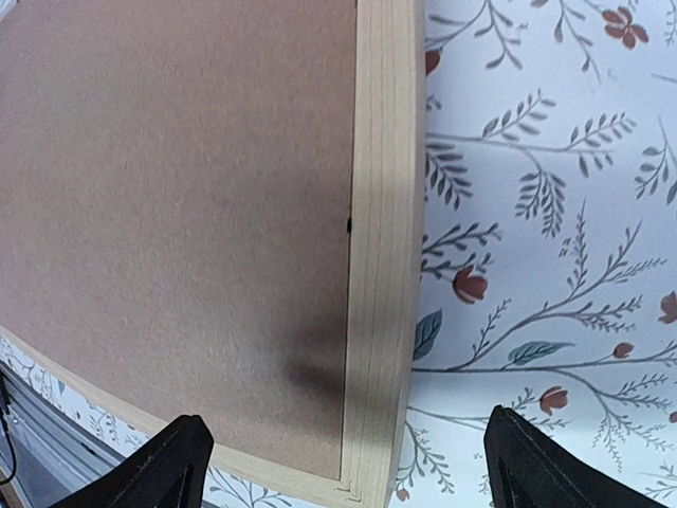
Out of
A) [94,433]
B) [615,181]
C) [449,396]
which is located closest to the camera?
[615,181]

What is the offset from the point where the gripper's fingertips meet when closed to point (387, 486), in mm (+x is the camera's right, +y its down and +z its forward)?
(16, 34, 20)

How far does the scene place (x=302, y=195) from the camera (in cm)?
11.3

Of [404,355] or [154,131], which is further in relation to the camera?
[154,131]

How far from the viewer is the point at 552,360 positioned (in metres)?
0.110

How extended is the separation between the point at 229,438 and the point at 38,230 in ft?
0.575

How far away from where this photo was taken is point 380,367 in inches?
4.24

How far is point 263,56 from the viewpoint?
11.4 centimetres

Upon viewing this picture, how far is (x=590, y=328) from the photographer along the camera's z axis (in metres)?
0.104

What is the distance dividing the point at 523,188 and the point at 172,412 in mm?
170

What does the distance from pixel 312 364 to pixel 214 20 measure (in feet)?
0.456

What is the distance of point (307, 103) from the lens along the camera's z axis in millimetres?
110

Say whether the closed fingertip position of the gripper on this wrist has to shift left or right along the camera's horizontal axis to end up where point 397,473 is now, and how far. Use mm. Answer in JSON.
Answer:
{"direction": "right", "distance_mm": 22}

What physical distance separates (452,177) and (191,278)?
0.103 m

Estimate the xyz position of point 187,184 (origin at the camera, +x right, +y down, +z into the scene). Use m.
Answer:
(-0.059, -0.026, 0.129)

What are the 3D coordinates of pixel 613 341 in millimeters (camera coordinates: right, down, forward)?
(98, 32, 101)

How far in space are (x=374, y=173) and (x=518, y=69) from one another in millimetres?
65

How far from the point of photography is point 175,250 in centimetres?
13.4

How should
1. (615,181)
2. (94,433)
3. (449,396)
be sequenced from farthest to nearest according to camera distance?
(94,433), (449,396), (615,181)

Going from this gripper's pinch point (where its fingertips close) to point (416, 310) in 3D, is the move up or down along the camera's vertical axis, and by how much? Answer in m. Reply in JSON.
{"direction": "up", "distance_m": 0.032}

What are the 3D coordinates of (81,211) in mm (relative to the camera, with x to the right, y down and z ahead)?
(-135, -21, 155)

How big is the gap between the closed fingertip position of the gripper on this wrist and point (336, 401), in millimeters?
22

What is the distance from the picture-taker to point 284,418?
0.123 m

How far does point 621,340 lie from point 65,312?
0.271 m

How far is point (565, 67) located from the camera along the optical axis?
0.319 ft

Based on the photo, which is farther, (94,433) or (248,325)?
(94,433)

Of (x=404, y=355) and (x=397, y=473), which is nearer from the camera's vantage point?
(x=404, y=355)
